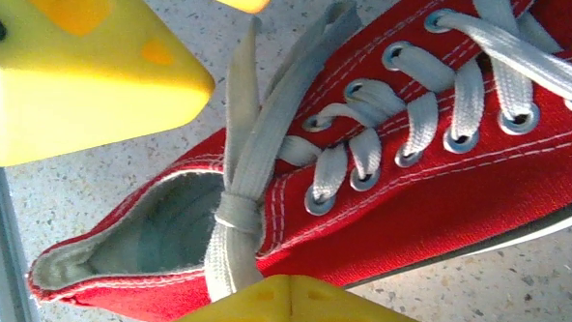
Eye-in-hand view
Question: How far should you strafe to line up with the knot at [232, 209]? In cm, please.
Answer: Close to 1.6 centimetres to the left.

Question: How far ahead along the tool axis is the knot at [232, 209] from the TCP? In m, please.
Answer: It's 0.014 metres.

